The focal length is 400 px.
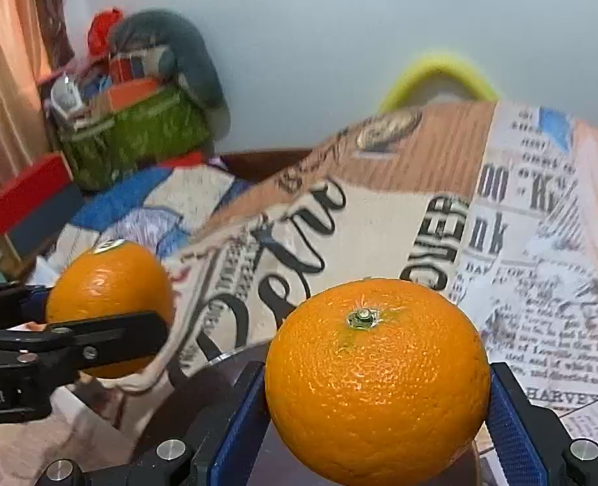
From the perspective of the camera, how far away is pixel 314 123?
5.011 ft

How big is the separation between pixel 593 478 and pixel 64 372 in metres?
0.143

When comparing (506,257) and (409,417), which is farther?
(506,257)

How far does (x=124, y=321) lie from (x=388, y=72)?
1.340 m

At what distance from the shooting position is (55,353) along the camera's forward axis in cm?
11.4

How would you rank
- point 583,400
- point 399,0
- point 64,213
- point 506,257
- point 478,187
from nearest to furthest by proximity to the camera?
point 583,400 < point 506,257 < point 478,187 < point 64,213 < point 399,0

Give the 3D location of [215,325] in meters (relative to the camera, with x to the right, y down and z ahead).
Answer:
(-0.069, 0.065, 0.320)

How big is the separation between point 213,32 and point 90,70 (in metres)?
0.608

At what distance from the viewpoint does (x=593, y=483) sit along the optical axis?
49 millimetres

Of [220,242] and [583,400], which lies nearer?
[583,400]

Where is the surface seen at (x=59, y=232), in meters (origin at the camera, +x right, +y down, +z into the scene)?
(-0.666, -0.039, 0.975)

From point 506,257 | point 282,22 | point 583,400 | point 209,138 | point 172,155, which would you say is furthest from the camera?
point 209,138

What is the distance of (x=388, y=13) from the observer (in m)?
1.154

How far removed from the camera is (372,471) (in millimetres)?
84

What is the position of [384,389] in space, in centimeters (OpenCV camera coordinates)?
(1.9, 3.3, 8.6)

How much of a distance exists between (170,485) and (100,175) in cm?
169.1

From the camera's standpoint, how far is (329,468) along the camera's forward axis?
88mm

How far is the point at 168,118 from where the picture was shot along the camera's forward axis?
151.5 cm

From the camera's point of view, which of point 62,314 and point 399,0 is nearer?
point 62,314

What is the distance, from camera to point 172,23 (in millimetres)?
1371

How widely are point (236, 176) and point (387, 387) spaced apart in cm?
94.1

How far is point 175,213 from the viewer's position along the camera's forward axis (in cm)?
90.9

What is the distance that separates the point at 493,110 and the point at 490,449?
1.492 feet
